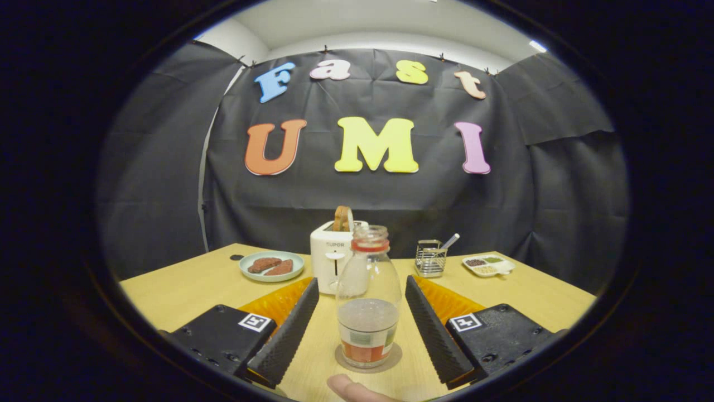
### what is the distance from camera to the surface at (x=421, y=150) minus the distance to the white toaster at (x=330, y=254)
36.3 centimeters

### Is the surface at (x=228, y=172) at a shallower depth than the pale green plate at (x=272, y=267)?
no

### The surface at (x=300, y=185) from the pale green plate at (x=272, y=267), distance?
39.4 centimeters

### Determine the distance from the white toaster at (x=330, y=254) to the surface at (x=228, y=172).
78.2 centimeters

